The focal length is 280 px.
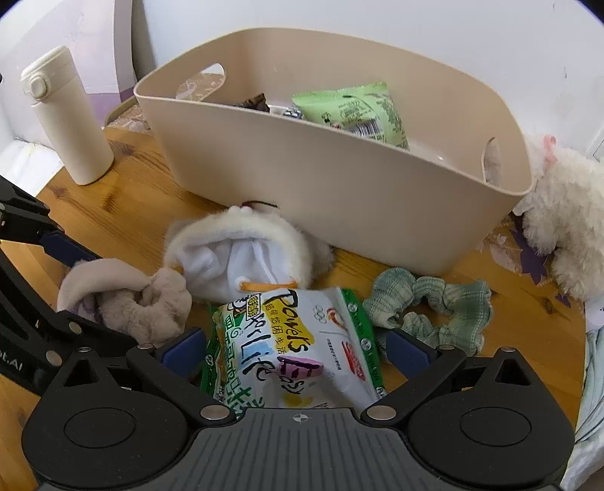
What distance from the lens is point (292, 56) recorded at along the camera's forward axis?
262 millimetres

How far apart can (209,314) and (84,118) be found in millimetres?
260

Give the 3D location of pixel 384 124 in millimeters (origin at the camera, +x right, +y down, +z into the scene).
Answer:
(74, -123, 216)

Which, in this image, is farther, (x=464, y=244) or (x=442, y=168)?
(x=464, y=244)

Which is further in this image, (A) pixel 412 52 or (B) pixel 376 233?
(A) pixel 412 52

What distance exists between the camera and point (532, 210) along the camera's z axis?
22.2cm

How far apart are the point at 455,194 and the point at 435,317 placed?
0.357ft

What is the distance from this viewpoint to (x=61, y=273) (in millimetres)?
210

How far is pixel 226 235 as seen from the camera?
0.186 m

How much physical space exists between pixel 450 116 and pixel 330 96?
5.38 inches

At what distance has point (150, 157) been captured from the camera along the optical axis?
0.948 ft

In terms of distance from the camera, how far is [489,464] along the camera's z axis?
0.035 metres

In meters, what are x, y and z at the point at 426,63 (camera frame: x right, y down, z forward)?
(0.130, -0.207, 0.212)

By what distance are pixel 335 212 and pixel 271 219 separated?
42 mm

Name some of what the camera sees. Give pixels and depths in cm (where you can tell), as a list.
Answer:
- snack bag [298, 347]
- light green packet [355, 110]: 21.3 cm

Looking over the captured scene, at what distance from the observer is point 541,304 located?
0.207 m

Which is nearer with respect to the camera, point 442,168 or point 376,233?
point 442,168

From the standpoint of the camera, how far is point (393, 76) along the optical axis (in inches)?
9.51
